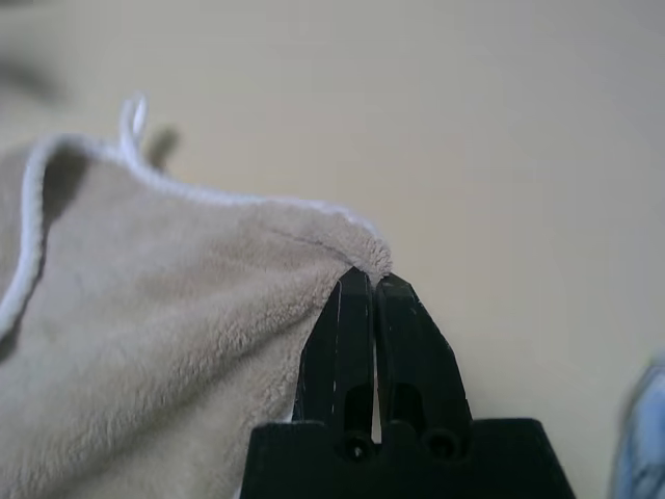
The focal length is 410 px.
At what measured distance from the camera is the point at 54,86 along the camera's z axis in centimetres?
29.6

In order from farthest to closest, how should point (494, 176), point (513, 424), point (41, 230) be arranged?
point (494, 176) → point (41, 230) → point (513, 424)

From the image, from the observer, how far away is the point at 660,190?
0.32 metres

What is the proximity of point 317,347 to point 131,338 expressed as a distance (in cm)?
10.2

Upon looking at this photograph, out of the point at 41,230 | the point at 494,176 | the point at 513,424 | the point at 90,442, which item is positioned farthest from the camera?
the point at 494,176

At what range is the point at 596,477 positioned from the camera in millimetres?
200

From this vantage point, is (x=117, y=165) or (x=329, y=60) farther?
(x=329, y=60)

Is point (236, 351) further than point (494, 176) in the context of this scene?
No

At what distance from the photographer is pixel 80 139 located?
8.82 inches

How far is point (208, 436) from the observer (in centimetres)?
14.8

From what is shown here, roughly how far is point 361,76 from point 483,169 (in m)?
0.13

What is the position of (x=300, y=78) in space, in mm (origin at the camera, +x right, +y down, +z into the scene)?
(-22, -146, 339)

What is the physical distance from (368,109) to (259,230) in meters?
0.20

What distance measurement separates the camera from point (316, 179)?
283mm

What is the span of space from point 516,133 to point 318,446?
34.0 centimetres

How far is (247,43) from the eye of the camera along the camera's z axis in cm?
35.6

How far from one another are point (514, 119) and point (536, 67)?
0.09 meters

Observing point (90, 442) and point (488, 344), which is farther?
point (488, 344)

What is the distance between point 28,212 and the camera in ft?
0.66

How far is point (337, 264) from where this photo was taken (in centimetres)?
15.1

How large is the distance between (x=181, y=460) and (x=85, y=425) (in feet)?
0.12

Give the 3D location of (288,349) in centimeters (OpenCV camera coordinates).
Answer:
(-1.4, 3.5, 14.9)

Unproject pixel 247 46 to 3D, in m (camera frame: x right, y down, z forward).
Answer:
(-0.070, -0.181, 0.353)
